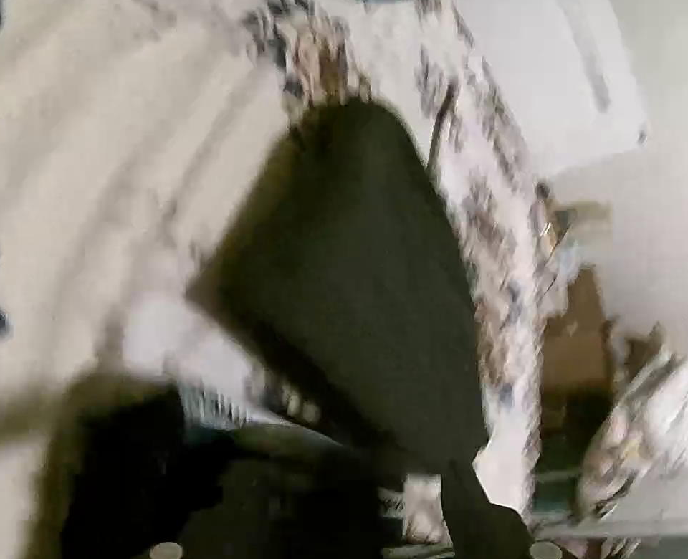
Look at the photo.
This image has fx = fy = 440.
### please estimate depth for the spot at pixel [243, 302]
Answer in cm. No need to be exact.
23 cm.

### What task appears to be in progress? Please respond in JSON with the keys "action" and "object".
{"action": "handling", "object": "dark item resembling cloth"}

### I need to know: is the spot at pixel [227, 538] over 18 cm from the camera?
No.

### So how far away from us is the spot at pixel [21, 490] in this picture in cm? No need to be exact.
12 cm.

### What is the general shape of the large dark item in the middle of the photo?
It has a rounded top and a pointed corner on its left side.

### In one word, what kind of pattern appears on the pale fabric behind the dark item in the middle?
Floral

### what is distance of the spot near [349, 290] to the camera
Answer in cm. No need to be exact.
28 cm.

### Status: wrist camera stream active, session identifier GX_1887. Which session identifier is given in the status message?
GX_1887

